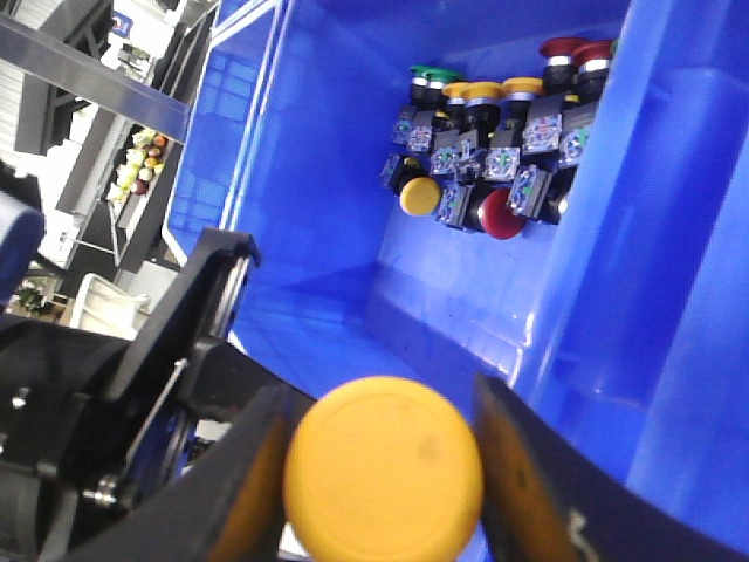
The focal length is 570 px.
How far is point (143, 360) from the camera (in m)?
0.17
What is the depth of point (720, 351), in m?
0.12
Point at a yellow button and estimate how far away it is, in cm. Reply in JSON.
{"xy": [383, 482], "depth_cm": 9.4}
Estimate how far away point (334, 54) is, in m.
0.55
